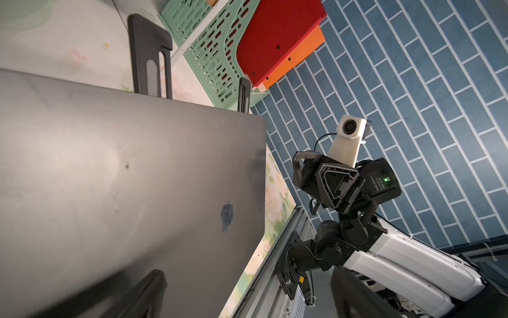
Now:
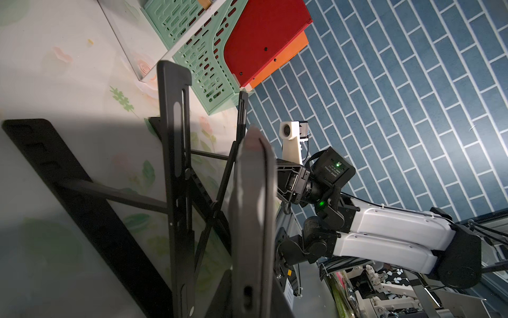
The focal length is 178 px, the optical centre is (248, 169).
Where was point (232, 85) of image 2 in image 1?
hidden
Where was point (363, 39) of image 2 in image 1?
[386, 32]
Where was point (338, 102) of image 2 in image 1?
[358, 100]
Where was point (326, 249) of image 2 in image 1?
[340, 258]
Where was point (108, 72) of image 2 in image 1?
[121, 72]
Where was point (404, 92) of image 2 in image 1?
[434, 87]
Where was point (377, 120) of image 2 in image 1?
[403, 119]
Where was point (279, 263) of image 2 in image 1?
[288, 268]
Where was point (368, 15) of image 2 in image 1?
[392, 7]
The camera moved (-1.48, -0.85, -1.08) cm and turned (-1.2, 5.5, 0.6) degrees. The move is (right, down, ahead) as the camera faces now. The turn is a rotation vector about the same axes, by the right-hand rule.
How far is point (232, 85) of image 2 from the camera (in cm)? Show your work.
Match in image 1: hidden, so can't triangulate
Estimated depth ≈ 49.7 cm
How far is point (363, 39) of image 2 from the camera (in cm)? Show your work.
Match in image 1: (386, 32)
Lens distortion: small, but non-square pixels can throw off triangulation
Estimated depth ≈ 59.6 cm
